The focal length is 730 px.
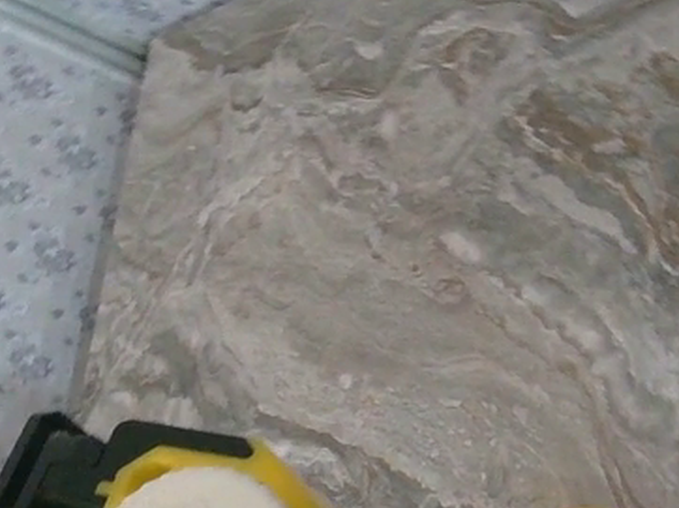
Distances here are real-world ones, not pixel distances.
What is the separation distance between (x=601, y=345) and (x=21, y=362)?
599 millimetres

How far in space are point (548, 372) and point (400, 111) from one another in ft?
0.675

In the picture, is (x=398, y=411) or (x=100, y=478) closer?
(x=100, y=478)

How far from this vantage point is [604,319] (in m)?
0.361

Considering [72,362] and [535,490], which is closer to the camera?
[535,490]

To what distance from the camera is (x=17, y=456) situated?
0.655ft

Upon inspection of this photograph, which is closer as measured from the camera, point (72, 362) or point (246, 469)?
point (246, 469)

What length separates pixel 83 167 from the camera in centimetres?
79.9

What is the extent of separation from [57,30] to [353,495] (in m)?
0.596

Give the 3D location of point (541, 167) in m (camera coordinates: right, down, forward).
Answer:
(0.109, -0.047, 0.406)

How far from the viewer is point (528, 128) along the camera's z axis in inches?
16.48

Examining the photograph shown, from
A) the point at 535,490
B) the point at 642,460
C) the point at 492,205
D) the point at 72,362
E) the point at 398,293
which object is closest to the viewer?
the point at 642,460

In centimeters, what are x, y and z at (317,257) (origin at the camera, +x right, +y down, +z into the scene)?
(-1.6, 0.3, 51.5)

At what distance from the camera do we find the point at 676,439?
0.324 m

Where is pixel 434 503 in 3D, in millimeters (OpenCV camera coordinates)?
(51, 136, 400)

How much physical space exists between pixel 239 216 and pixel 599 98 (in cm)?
30.1

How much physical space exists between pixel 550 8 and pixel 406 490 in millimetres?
287

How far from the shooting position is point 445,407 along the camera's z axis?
411 mm

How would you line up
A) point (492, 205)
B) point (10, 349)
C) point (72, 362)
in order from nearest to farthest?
point (492, 205) < point (10, 349) < point (72, 362)

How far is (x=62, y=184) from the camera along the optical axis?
2.561ft

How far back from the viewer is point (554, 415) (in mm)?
366

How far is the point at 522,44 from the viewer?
437mm

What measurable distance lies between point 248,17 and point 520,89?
317 mm
